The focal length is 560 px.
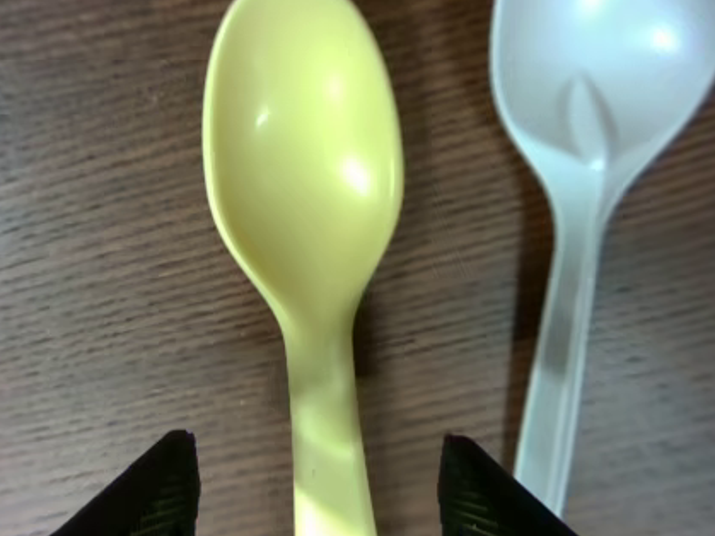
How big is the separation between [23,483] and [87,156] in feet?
0.249

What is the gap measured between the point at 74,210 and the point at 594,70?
9.4cm

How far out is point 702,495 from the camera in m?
0.133

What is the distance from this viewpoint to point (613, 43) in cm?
8.9

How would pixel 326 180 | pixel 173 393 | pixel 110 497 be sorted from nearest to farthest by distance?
pixel 110 497
pixel 326 180
pixel 173 393

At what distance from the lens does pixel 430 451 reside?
0.405 ft

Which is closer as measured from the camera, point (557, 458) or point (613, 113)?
point (613, 113)

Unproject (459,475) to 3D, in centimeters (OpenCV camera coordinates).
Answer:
(1.5, 3.0, 8.2)

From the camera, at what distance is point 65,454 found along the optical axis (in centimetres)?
11.7

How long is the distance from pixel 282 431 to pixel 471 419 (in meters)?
0.041

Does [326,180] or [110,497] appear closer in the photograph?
[110,497]

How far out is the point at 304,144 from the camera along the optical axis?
0.087m

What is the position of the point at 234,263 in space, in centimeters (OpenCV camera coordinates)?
(-2.4, -0.1, 10.6)

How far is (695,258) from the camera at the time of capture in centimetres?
11.4

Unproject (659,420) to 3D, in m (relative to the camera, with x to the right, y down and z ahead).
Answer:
(0.066, 0.033, 0.126)

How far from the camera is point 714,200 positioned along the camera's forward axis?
0.362 ft

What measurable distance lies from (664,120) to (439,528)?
0.320 ft

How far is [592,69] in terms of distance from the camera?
0.091 meters

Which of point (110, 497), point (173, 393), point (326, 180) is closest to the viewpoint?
point (110, 497)

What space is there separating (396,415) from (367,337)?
0.020 m

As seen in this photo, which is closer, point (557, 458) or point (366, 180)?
point (366, 180)

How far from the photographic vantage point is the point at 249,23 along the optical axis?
0.081m

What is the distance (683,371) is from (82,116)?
130 mm
